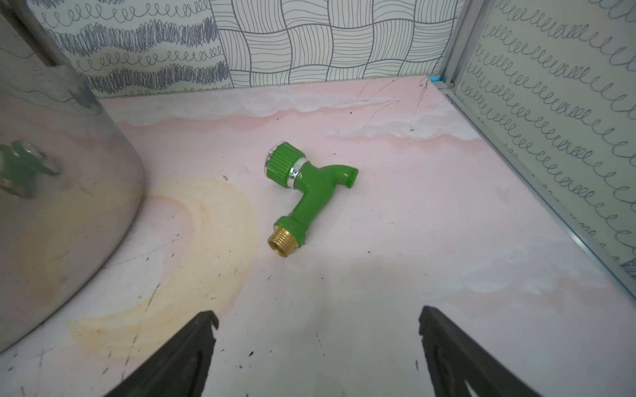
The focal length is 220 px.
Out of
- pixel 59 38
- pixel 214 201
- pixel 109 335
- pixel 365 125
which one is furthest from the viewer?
pixel 59 38

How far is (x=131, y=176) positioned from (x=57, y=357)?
126mm

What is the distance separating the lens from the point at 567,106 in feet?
0.836

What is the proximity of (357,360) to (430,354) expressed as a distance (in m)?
0.069

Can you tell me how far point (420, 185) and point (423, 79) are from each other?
0.764ft

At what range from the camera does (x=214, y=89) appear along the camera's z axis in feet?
1.301

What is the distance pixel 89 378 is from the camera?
0.137 meters

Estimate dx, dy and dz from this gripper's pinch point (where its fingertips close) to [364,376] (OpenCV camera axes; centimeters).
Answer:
(3.0, 5.4, 4.1)

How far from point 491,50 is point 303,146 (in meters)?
0.335

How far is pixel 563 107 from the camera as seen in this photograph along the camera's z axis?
259 mm

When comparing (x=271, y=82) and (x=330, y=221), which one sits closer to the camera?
(x=330, y=221)

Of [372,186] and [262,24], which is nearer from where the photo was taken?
[372,186]

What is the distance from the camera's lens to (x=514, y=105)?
12.43 inches

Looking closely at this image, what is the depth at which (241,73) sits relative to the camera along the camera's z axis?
1.257 ft

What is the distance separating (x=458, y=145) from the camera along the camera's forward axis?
0.886ft

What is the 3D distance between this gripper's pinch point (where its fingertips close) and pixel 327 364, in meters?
0.068

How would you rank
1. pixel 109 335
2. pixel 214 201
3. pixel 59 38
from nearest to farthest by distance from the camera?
pixel 109 335 < pixel 214 201 < pixel 59 38

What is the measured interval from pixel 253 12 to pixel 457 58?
0.345 metres

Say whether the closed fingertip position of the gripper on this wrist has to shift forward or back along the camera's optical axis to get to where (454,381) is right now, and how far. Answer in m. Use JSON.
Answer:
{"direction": "back", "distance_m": 0.017}

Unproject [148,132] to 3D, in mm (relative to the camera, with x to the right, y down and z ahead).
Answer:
(-217, -75, 289)

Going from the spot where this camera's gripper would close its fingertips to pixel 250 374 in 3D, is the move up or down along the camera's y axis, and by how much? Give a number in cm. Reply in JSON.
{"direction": "down", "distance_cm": 5.4}

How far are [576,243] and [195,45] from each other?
50.6 centimetres

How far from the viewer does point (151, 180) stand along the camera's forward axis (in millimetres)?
236

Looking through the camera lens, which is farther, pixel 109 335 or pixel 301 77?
pixel 301 77

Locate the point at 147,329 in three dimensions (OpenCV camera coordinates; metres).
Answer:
(-0.116, 0.087, 0.153)

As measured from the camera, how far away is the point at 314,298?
0.165 meters

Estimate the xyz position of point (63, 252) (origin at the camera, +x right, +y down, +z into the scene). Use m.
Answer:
(-0.167, 0.037, 0.147)
